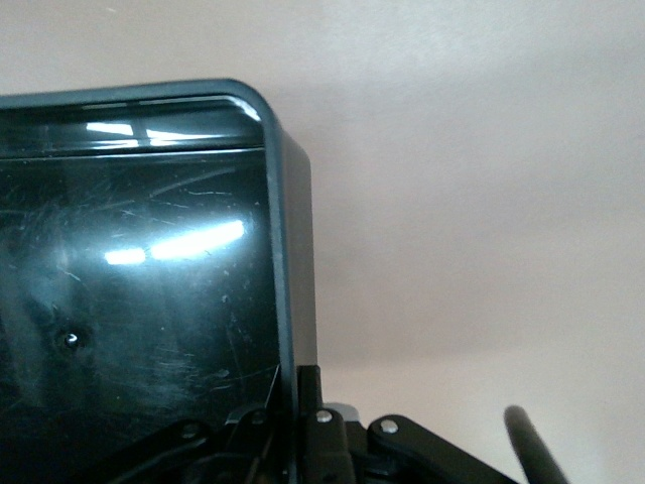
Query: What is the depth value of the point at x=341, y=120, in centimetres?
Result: 29.7 centimetres, roughly.
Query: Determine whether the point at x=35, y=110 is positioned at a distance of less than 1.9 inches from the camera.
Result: no
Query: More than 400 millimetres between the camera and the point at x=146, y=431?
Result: no
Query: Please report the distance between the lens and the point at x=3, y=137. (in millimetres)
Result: Its depth is about 172 millimetres.
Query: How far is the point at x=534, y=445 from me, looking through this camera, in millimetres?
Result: It's about 408 millimetres away.
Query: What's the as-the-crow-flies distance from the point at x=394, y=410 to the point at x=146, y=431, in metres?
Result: About 0.243 metres.
